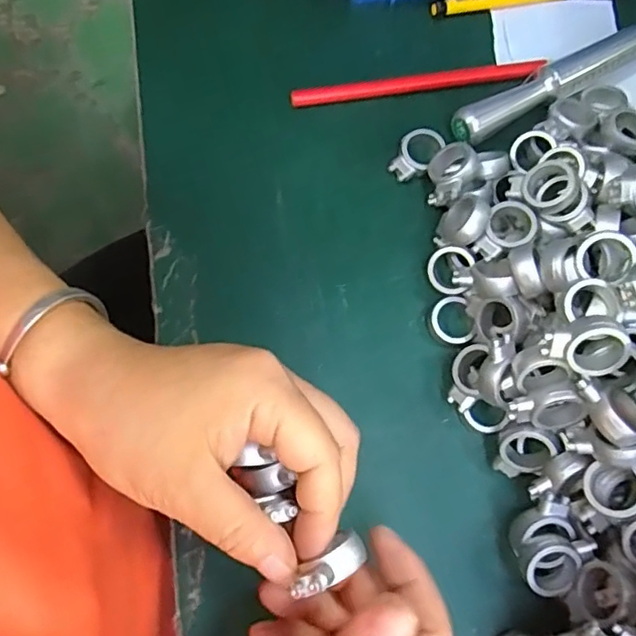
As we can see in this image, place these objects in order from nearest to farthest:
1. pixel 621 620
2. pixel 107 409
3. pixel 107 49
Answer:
pixel 107 409 → pixel 621 620 → pixel 107 49

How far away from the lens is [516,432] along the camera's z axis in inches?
10.86

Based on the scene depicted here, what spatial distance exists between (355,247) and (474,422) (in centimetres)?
11.2

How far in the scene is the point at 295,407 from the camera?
20.9cm

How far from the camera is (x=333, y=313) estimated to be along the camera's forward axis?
12.37 inches

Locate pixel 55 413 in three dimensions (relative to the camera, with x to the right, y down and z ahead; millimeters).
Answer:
(-93, 34, 208)

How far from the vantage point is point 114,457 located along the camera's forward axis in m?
0.20

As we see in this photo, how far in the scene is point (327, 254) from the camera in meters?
0.32

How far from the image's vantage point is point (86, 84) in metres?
1.16

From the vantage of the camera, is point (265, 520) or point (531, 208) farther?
point (531, 208)

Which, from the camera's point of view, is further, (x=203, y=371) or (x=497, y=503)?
(x=497, y=503)

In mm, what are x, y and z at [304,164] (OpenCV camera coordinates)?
(-8, -89, 337)

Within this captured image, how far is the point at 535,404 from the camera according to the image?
263 mm

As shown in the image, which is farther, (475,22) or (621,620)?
(475,22)

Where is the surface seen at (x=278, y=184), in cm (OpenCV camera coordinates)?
(-2.2, -7.6, 33.4)

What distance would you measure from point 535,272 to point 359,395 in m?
0.10

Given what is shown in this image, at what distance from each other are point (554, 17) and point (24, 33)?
3.890 feet

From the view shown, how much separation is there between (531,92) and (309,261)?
160 millimetres

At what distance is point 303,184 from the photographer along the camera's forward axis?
0.34 metres

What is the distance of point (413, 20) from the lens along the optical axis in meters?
0.36

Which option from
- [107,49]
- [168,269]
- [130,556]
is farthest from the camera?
[107,49]

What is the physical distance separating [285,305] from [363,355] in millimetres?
49

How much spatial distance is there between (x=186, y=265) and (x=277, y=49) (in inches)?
5.78
